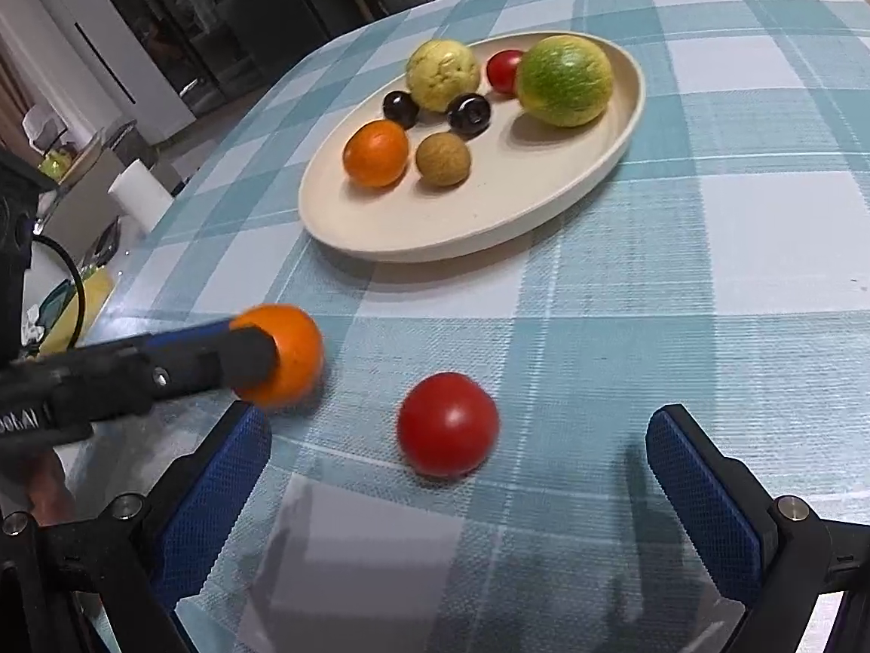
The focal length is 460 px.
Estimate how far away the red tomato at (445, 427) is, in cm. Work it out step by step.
Physical span ≈ 3.1 cm
Endpoints: (411, 390), (481, 465)
Span in the image = sqrt((481 - 411)^2 + (465 - 390)^2) = 103 px
Distance = focal length * physical span / span in the image = 460 * 3.1 / 103 = 13.8 cm
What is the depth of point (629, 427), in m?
0.13
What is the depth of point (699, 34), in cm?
25.5
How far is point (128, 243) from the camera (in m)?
0.75
